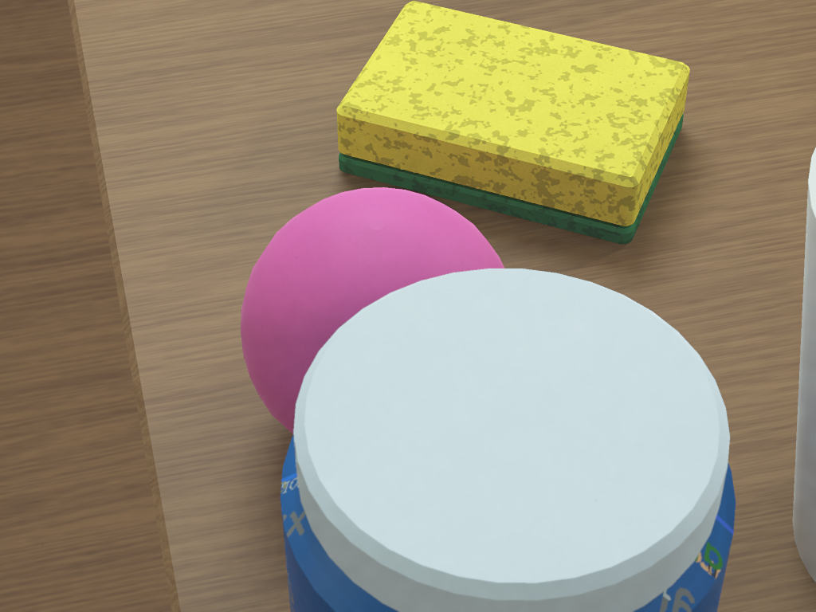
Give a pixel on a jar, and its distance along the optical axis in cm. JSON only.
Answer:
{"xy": [508, 456], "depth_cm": 30.1}

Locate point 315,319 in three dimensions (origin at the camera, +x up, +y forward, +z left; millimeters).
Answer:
(-3, 394, 21)

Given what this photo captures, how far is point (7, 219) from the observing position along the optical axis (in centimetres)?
151.5

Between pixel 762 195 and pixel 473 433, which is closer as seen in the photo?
pixel 473 433

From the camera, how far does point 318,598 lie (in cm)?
30.7

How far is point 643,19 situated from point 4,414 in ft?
2.956

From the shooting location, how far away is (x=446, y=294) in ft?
1.079

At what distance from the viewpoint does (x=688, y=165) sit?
51.6cm

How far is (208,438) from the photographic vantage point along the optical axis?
0.444m

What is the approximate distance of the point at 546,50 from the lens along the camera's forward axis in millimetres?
515

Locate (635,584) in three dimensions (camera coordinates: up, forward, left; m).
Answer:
(-0.046, 0.289, -0.037)

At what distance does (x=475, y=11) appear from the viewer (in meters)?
0.569

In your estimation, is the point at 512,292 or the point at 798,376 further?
the point at 798,376

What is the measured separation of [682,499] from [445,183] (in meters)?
0.221

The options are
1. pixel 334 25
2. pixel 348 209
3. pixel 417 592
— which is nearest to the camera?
pixel 417 592

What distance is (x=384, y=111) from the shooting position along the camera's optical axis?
1.626 ft

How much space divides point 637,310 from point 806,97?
0.236 m
